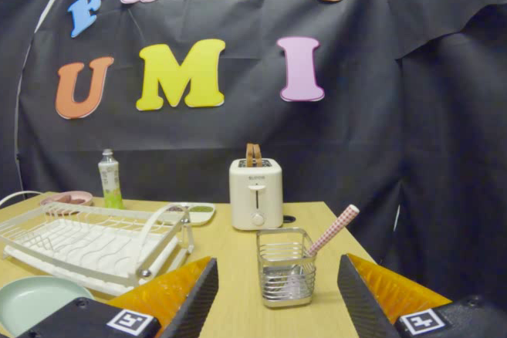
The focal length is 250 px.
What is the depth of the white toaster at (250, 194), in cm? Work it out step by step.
Actual span ≈ 11.8 cm
Edges: (230, 195), (282, 193)
Span in the image = sqrt((282 - 230)^2 + (195 - 193)^2) = 52 px
Distance = focal length * actual span / span in the image = 250 * 11.8 / 52 = 56.7 cm
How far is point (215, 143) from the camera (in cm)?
85.8
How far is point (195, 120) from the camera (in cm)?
84.0
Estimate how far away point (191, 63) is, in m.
0.81
